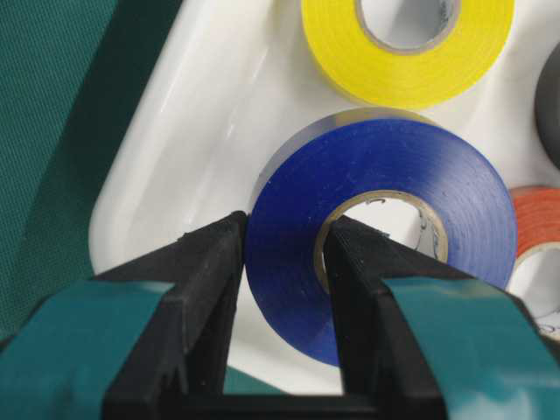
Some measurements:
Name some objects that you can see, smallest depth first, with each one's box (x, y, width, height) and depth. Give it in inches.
1. yellow tape roll: [302, 0, 212, 108], 7.8 in
2. red tape roll: [510, 186, 50, 73], 7.8 in
3. white plastic tray: [90, 0, 470, 394], 8.3 in

